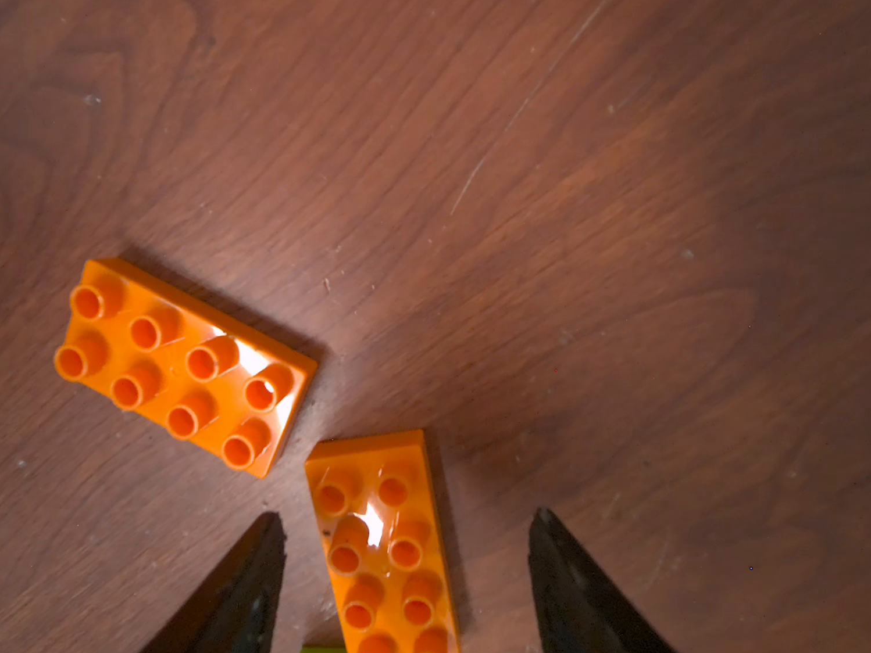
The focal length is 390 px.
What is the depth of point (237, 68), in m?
0.101
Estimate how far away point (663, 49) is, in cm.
9.1
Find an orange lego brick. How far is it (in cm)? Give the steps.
Location: (189, 369)
Edges: (71, 308), (290, 423)
Apparent span = √((290 − 71)² + (423 − 308)²) = 247 px
True span ≈ 6.2 cm
Distance from the camera = focal length × true span / apparent span = 390 × 6.2 / 247 = 9.8 cm
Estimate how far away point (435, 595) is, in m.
0.106
